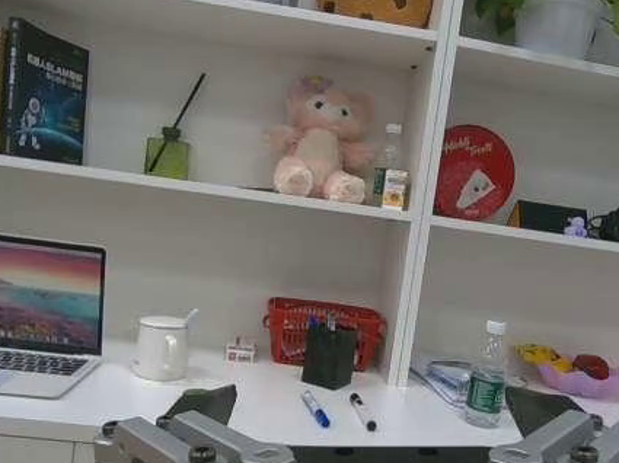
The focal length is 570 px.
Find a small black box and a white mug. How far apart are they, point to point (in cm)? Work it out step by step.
Small black box: at (329, 357), depth: about 101.6 cm
White mug: at (159, 347), depth: about 92.6 cm
Offset across the image: about 27.8 cm
Depth offset = 101.6 - 92.6 = 9.0 cm
Distance = sqrt(offset across the image^2 + depth offset^2) = sqrt(27.8^2 + 9.0^2) = 29.2 cm
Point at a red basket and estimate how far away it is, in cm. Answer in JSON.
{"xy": [289, 334], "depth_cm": 113.1}
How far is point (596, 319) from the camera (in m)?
1.381
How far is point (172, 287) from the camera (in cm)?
126.3
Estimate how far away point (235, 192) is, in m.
0.967
